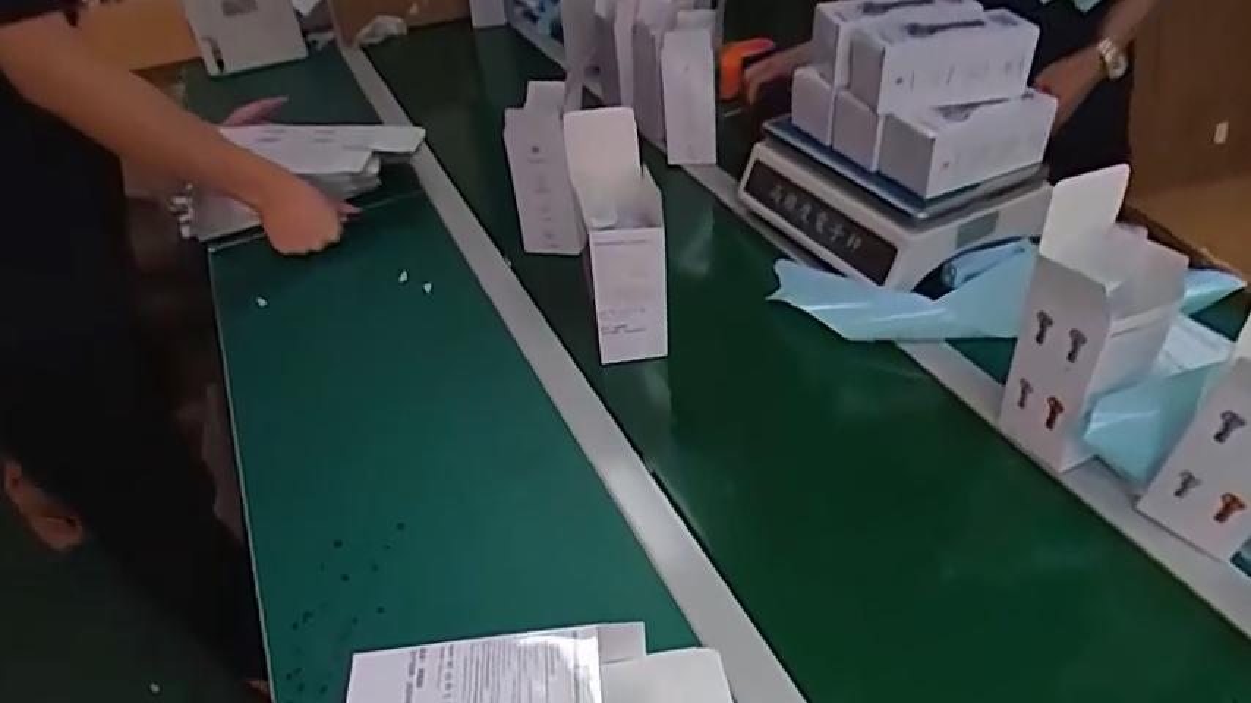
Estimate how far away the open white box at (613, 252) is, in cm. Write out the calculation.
Edge pixels: (602, 107), (644, 359)
Actual size ≈ 25.8 cm
Size in the image = √((644 - 602)² + (359 - 107)²) = 255 px
Focal length ≈ 830 px
Distance = focal length · actual size / size in the image = 830 · 25.8 / 255 = 84.0 cm
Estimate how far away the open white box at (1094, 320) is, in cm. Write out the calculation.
Edge pixels: (1128, 167), (1057, 473)
Actual size ≈ 25.4 cm
Size in the image = √((1128 - 1057)² + (473 - 167)²) = 314 px
Distance = focal length · actual size / size in the image = 830 · 25.4 / 314 = 67.1 cm
